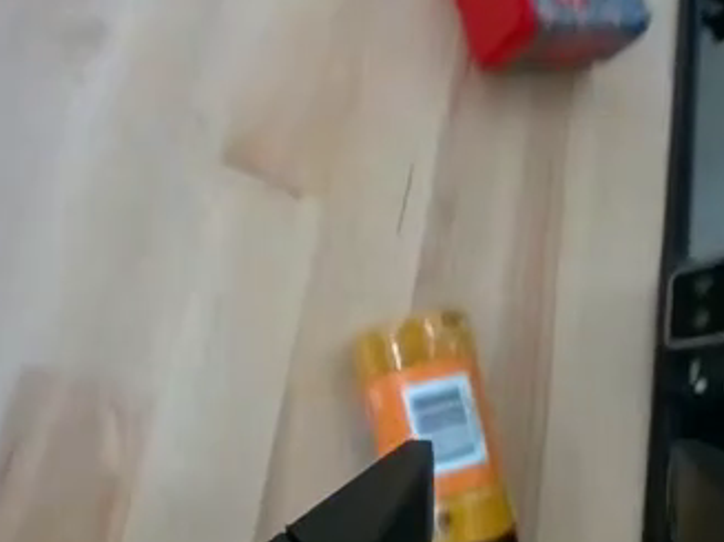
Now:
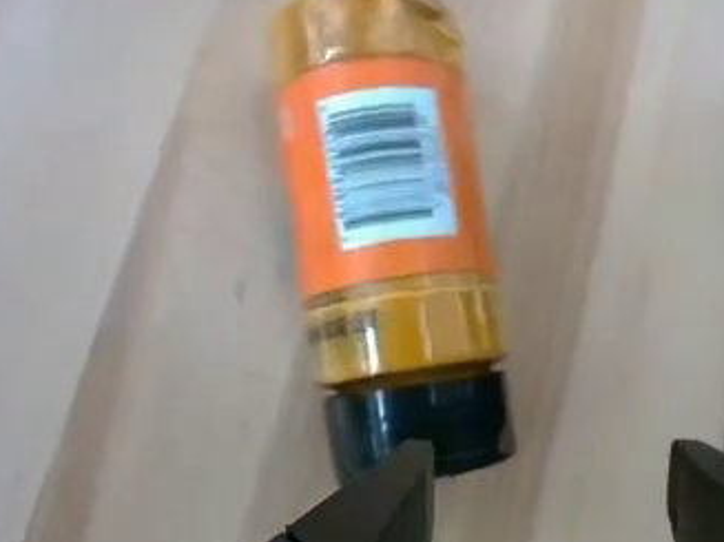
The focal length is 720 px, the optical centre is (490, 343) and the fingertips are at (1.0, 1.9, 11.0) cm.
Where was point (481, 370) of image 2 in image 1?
[506, 539]
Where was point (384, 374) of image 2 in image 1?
out of view
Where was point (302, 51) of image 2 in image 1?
[384, 360]
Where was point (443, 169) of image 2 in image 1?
[477, 421]
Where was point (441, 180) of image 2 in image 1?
[477, 429]
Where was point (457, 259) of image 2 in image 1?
[488, 476]
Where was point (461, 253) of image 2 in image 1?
[489, 471]
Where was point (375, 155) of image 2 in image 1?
[436, 419]
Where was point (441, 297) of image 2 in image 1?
[480, 501]
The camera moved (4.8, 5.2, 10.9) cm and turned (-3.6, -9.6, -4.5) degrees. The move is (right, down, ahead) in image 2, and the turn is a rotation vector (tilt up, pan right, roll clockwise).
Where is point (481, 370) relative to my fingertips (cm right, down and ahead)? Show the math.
In image 1: (506, 539)
Lens distortion: small
Corrected for the turn = (506, 539) rotated by (3.6, 9.6, 4.5) degrees = (613, 499)
Parallax in x = 613 - 481 = 132 px
Pixels from centre = 613 - 490 = 123 px
Depth = (focal length × move right - pixels from centre × move ahead) / parallax = (720 × 4.8 - 123 × 10.9) / 132 = (3456 - 1340.7) / 132 = 2115.3 / 132 = 16.0 cm
Right of the camera = (x - centre x) × depth / focal length = (481 - 490) × 16.0 / 720 = -0.2 cm
Down from the camera = (y - centre y) × depth / focal length = (370 - 343) × 16.0 / 720 = 0.6 cm
From the fingertips = (right, down, depth) - fingertips = (-0.2, 0.6, 16.0) - (1.0, 1.9, 11.0) = (-1.2, -1.3, 5.0) cm
Is that point where the fingertips would close? no
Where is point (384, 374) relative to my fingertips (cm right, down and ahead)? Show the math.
In image 1: out of view, so can't triangulate
Estimated depth ≈ 15.2 cm
Right of the camera = (x - centre x) × depth / focal length = (384 - 490) × 15.2 / 720 = -2.2 cm
Down from the camera = (y - centre y) × depth / focal length = (374 - 343) × 15.2 / 720 = 0.7 cm
From the fingertips = (right, down, depth) - fingertips = (-2.2, 0.7, 15.2) - (1.0, 1.9, 11.0) = (-3.2, -1.2, 4.2) cm
Is that point where the fingertips would close? no
